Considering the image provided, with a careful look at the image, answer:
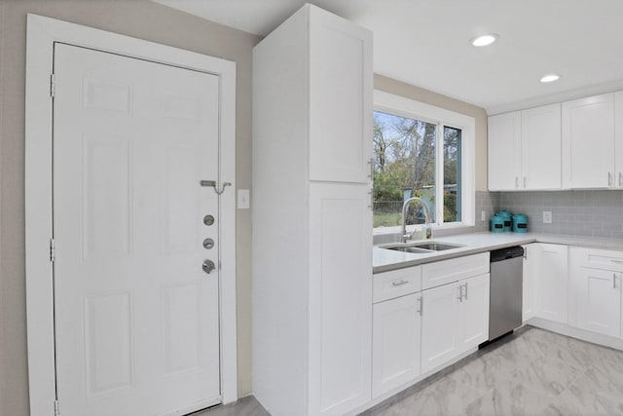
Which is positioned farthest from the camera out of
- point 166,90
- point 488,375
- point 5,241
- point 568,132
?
point 568,132

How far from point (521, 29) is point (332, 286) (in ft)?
6.36

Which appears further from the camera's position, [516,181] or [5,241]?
[516,181]

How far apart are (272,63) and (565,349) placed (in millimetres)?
3236

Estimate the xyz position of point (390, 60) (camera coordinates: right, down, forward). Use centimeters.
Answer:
(61, -112, 260)

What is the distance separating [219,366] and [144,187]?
1.15 m

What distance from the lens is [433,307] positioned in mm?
2299

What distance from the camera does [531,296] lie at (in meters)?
3.26

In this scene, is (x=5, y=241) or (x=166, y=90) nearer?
(x=5, y=241)

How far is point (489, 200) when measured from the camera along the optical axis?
402 cm

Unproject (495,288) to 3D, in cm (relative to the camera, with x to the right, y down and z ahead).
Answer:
(154, 67, 284)

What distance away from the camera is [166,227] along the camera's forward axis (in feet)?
6.23

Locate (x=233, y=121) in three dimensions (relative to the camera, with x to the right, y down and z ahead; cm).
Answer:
(-48, -53, 208)

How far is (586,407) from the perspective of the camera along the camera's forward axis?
205 centimetres

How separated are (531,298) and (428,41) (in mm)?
2590

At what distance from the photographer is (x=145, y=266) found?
1.84 m

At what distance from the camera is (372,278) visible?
76.5 inches

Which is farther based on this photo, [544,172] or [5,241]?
[544,172]

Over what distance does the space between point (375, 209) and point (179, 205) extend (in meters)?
1.73

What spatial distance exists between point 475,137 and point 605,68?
1.24m

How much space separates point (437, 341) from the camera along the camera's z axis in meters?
2.34

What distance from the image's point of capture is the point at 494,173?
391 cm

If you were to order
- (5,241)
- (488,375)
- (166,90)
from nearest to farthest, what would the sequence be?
1. (5,241)
2. (166,90)
3. (488,375)
